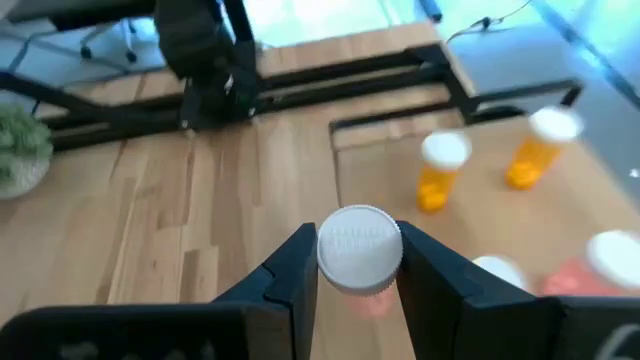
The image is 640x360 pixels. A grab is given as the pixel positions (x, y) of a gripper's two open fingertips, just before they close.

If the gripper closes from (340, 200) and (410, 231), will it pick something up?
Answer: No

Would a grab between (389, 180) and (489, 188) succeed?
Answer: Yes

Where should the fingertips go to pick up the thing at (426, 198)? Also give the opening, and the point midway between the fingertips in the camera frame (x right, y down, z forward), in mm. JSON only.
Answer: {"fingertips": [[401, 166], [475, 186]], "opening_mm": 49, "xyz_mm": [74, -3, 216]}

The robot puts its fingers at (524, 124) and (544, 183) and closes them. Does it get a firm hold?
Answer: Yes

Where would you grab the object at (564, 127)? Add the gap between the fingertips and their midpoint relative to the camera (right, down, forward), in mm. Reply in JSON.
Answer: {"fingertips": [[501, 137], [574, 169]], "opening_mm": 49, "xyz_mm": [144, -19, 220]}

